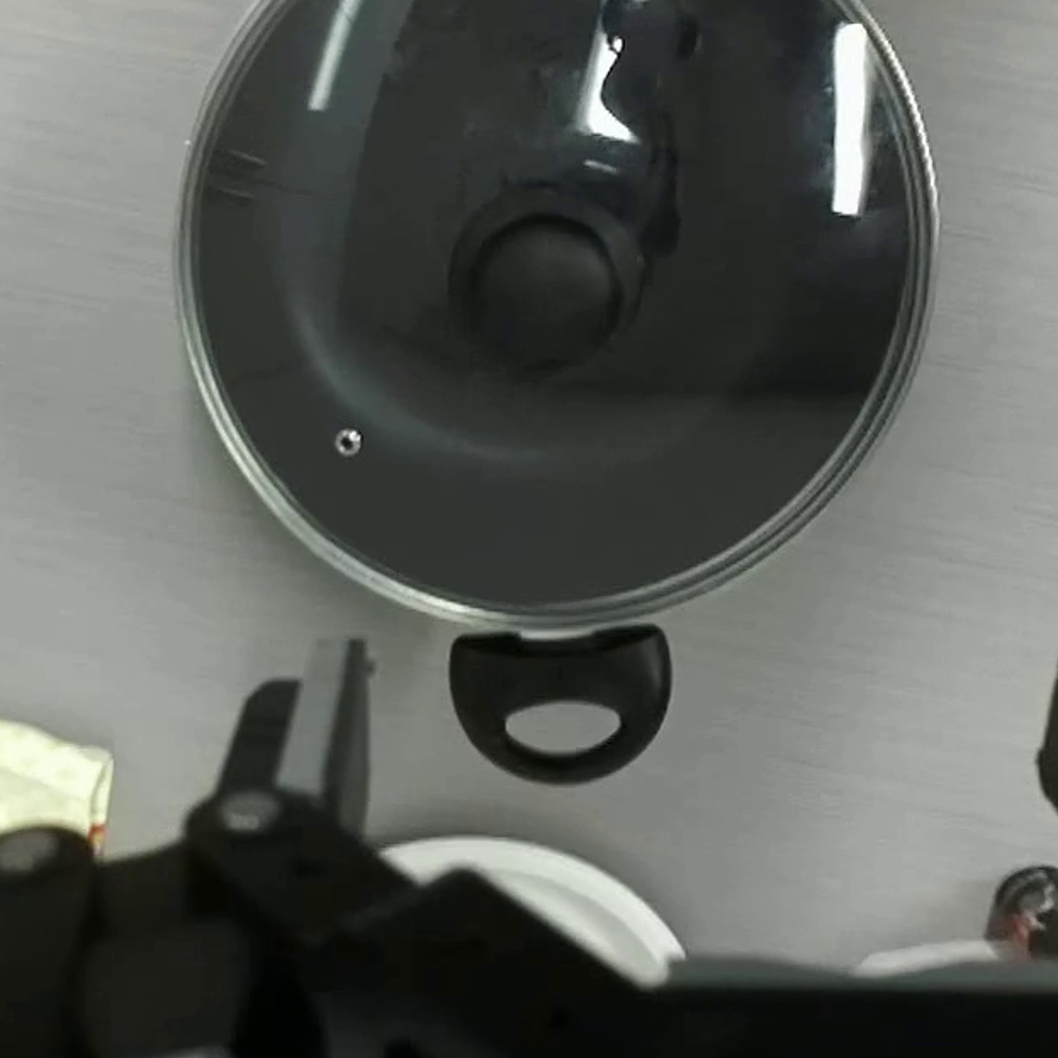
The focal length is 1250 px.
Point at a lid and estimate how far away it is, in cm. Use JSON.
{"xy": [554, 442], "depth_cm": 47.1}
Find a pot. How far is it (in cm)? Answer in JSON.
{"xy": [489, 688], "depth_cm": 47.2}
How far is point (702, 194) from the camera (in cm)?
40.4
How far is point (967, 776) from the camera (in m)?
0.595
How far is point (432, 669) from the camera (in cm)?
59.4
